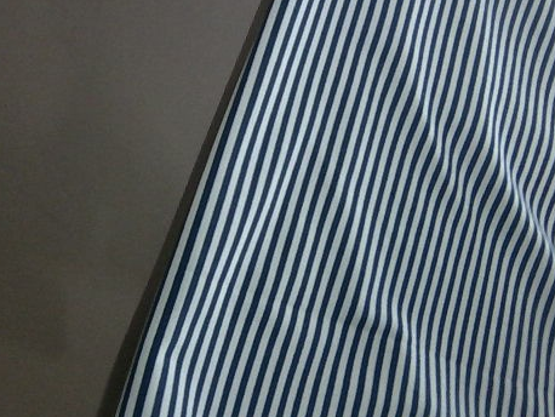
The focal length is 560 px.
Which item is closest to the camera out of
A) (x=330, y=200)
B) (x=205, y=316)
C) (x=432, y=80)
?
(x=205, y=316)

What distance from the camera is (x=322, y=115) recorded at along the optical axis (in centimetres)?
25.4

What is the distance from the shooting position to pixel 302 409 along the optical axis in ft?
0.799

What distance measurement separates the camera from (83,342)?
20.9 cm

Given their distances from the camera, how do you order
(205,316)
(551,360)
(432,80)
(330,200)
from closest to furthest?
(205,316) < (330,200) < (432,80) < (551,360)

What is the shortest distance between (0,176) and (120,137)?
0.046 meters

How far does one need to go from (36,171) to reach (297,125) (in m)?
0.110

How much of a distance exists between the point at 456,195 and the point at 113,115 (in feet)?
0.555

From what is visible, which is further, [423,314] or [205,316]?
[423,314]

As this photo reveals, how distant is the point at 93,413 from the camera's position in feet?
0.688

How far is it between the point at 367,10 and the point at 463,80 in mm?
63

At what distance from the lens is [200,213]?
22.7 centimetres

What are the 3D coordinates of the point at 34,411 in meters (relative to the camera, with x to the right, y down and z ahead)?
(-0.088, 0.073, 0.201)

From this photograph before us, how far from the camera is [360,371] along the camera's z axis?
25.6cm

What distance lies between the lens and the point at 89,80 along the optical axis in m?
0.212

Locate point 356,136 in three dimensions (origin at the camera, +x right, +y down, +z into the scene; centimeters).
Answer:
(3.6, -3.3, 26.1)

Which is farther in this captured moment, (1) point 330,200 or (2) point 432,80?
(2) point 432,80

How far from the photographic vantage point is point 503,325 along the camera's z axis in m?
0.294

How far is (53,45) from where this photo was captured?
0.678 feet

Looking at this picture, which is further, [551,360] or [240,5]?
[551,360]

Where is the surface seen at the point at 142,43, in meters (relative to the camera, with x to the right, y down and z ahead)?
(-0.054, -0.066, 0.221)

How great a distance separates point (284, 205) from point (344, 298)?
0.050 metres

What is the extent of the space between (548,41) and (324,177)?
16.4cm
